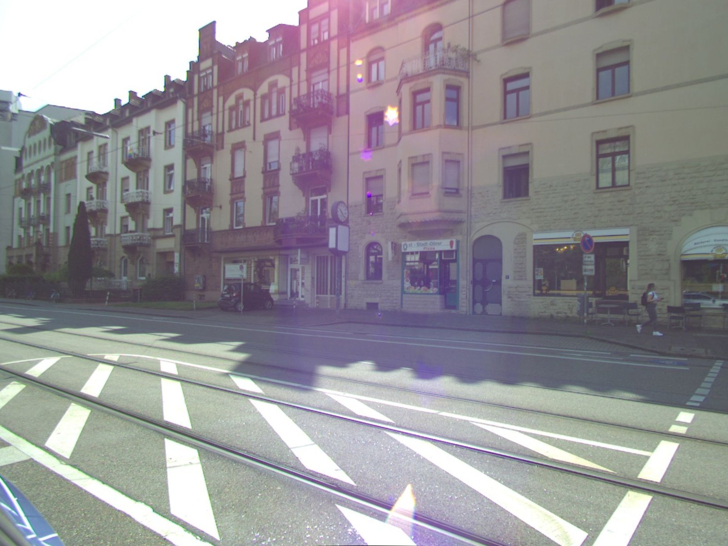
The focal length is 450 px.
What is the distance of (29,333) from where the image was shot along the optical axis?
44.6 ft

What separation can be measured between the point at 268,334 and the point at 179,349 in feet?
16.1

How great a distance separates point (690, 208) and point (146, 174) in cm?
3846

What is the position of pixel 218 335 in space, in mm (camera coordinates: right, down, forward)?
(-4533, 1898, 14265)

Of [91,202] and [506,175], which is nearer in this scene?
[506,175]

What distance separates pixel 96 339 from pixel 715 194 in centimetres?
2006

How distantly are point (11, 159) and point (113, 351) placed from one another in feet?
238

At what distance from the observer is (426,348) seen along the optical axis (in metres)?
11.9

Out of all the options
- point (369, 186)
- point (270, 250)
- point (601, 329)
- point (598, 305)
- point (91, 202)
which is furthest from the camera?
point (91, 202)

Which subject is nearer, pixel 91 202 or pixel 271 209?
pixel 271 209

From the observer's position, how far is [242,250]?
29.4 meters

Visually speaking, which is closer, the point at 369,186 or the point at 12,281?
the point at 369,186

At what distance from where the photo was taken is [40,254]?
49.3m

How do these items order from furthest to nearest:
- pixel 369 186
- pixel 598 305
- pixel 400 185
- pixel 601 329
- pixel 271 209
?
pixel 271 209, pixel 369 186, pixel 400 185, pixel 598 305, pixel 601 329

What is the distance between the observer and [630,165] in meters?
17.1

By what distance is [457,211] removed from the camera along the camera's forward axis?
20.8 metres

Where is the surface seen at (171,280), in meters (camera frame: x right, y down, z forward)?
(-14.27, 0.52, 33.98)

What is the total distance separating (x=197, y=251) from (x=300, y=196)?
37.0 ft

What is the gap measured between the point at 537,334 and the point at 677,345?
3880 millimetres

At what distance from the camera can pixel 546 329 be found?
15.9 metres

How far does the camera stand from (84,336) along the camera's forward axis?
1291cm

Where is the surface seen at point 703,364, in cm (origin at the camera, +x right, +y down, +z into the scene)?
(740, 194, 977)

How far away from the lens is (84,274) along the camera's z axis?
34694 mm
